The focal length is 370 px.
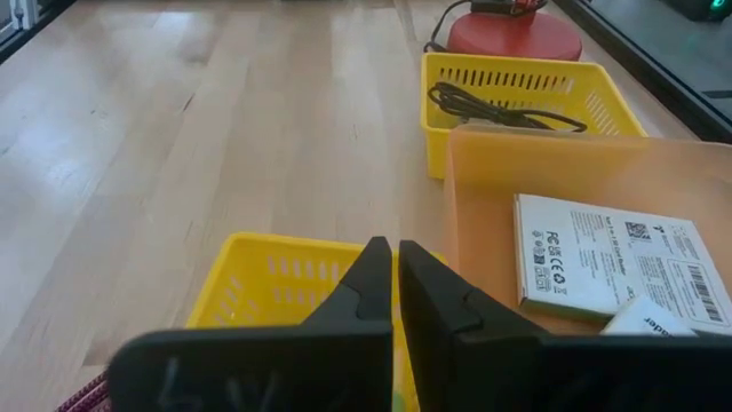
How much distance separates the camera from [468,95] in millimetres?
319

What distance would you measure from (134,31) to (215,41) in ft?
0.380

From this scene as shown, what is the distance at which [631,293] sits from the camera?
0.218m

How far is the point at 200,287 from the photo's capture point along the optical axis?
0.232 m

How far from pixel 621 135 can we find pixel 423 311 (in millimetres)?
269

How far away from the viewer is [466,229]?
267mm

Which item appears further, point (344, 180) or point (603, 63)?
point (603, 63)

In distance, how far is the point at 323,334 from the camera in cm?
3.6

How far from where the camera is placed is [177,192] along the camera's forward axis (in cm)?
28.6

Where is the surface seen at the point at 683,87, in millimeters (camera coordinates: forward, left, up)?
(365, -316, 117)

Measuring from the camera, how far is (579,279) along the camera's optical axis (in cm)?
22.3

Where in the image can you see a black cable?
(492, 109)

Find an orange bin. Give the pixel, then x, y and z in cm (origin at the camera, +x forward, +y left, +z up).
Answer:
[480,218], at (27.3, -8.5, -0.9)

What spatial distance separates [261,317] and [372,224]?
9.9 centimetres

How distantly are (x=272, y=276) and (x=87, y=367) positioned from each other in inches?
4.37

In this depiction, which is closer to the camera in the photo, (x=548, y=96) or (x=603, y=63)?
(x=548, y=96)

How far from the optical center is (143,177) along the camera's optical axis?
29.7 centimetres

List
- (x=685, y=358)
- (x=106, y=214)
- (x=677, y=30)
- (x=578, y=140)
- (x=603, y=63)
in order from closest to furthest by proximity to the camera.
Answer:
(x=685, y=358) < (x=578, y=140) < (x=106, y=214) < (x=603, y=63) < (x=677, y=30)

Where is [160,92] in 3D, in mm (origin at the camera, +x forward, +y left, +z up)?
(381, 211, 117)
